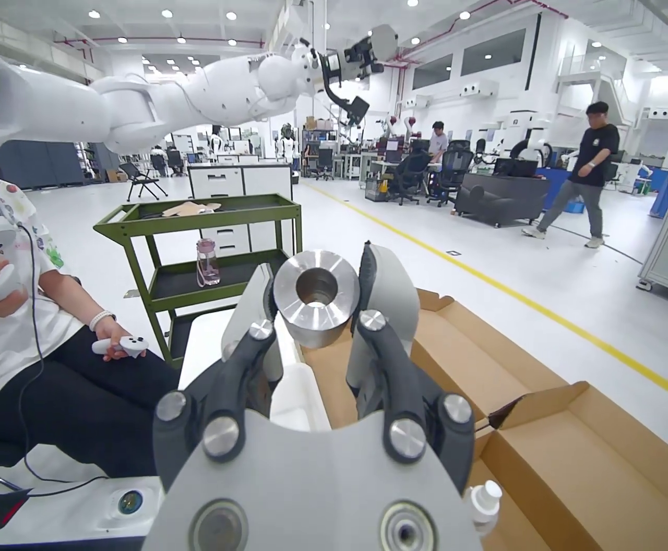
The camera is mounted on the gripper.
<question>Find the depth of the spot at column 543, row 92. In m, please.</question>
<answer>Looks like 3.907 m.</answer>
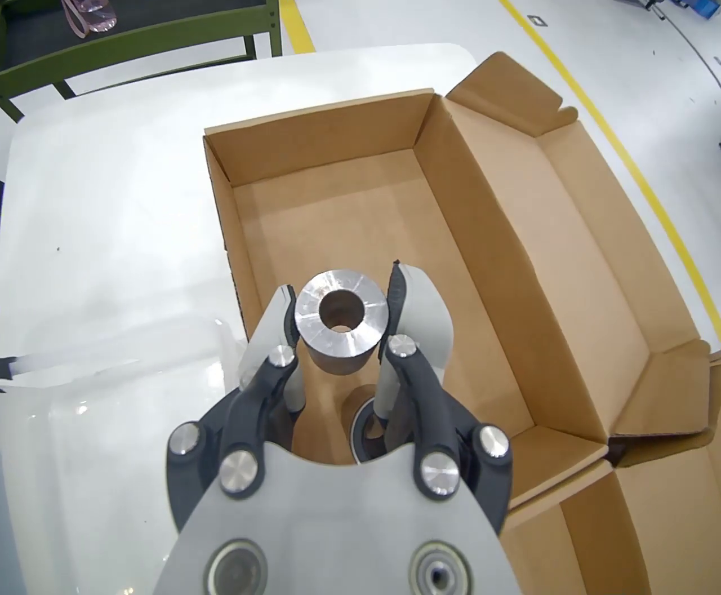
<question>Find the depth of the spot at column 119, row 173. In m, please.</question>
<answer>Looks like 0.265 m.</answer>
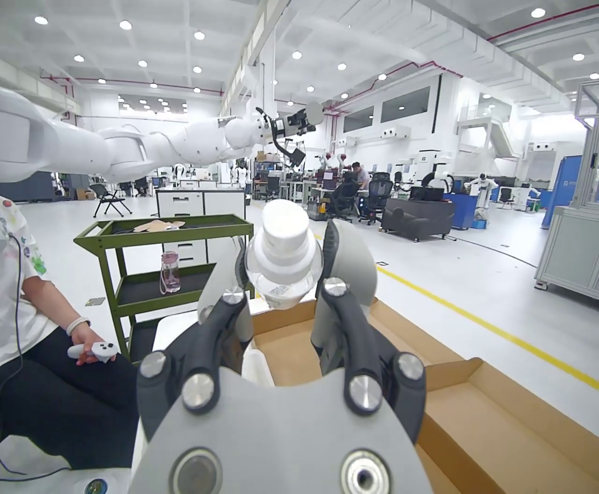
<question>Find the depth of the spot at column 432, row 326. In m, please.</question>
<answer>Looks like 1.551 m.</answer>
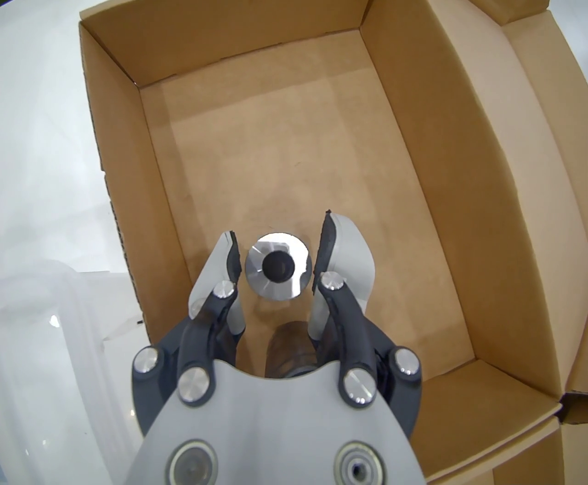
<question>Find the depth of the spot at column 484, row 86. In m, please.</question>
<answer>Looks like 0.120 m.</answer>
